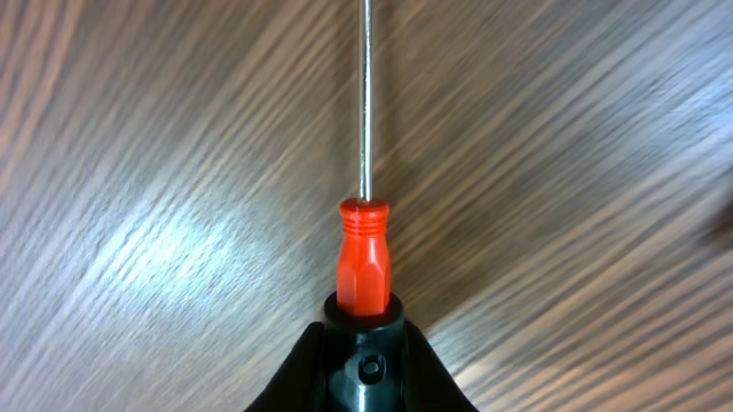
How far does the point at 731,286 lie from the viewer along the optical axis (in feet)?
0.265

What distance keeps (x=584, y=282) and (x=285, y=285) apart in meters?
0.071

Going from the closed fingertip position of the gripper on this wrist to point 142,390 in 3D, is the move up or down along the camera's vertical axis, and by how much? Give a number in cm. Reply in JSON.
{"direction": "down", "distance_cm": 2.2}

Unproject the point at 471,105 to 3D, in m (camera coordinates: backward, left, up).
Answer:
(-0.074, -0.022, 0.020)

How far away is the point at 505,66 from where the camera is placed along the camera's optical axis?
0.233 ft

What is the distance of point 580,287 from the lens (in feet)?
0.278

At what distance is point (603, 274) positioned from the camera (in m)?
0.083

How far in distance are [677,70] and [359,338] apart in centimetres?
7.8

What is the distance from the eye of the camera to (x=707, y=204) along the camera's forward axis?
0.075 meters

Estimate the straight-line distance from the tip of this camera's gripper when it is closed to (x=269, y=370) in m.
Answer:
0.030

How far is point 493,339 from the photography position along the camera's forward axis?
0.301 ft

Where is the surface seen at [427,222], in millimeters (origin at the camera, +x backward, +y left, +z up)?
(-83, -14, -4)

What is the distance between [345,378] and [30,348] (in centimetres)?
10.4

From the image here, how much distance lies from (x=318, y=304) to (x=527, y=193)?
0.184ft

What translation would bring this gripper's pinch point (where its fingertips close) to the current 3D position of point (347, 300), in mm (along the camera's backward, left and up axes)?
(18, 3, 15)

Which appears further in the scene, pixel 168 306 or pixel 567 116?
pixel 168 306

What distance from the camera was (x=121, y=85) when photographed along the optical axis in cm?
8.1

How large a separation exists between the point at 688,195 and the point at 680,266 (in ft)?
0.054

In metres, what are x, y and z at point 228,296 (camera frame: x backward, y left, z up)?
(-0.096, 0.035, -0.024)

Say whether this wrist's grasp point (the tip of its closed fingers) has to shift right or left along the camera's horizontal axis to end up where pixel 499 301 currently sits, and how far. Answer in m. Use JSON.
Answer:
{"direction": "right", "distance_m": 0.033}

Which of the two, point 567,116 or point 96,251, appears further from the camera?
point 96,251

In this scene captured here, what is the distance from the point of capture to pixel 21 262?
0.330ft

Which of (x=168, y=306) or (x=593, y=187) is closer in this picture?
(x=593, y=187)

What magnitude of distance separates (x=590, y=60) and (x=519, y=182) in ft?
0.086

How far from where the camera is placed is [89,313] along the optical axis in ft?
0.340
